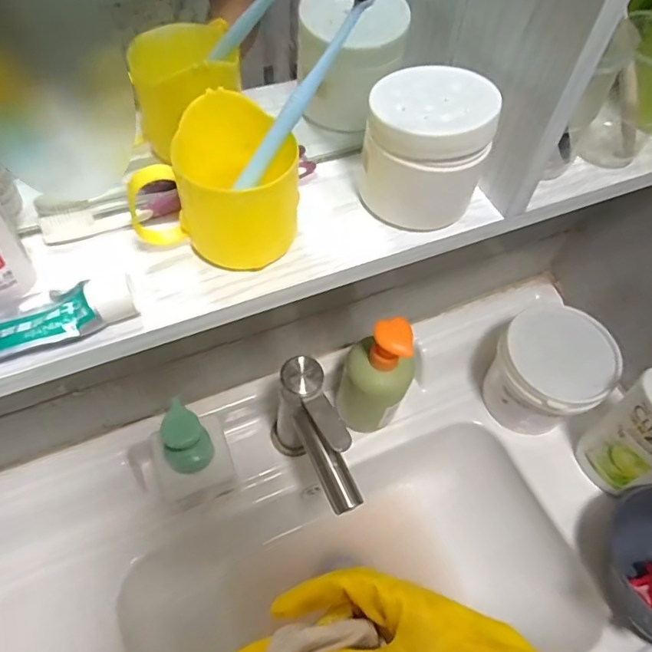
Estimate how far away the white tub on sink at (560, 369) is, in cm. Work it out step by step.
Opposite edges: (486, 373), (622, 372)
Actual size ≈ 16.2 cm
Apparent size = √((622 - 486)² + (373 - 372)²) = 136 px
Focal length ≈ 540 px
Distance from the camera = focal length · actual size / apparent size = 540 · 16.2 / 136 = 64.3 cm
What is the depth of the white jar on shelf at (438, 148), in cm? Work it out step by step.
Opposite edges: (430, 65), (430, 231)
Actual size ≈ 10.8 cm
Apparent size = 231 - 65 = 166 px
Distance from the camera = focal length · actual size / apparent size = 540 · 10.8 / 166 = 35.1 cm
